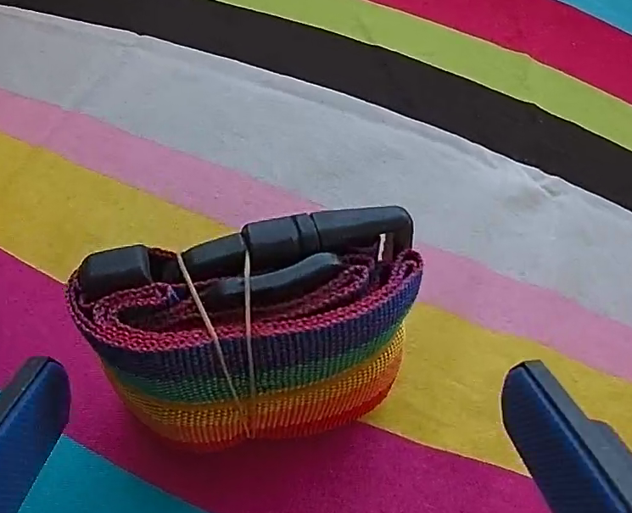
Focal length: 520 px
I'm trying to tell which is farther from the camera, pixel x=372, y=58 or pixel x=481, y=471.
pixel x=372, y=58
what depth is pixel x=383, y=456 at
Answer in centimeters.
14.5
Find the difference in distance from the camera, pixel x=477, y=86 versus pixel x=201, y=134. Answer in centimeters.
3.6
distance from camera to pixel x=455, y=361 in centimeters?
16.3
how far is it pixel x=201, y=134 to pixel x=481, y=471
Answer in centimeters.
16.0
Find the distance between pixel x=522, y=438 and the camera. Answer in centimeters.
10.2
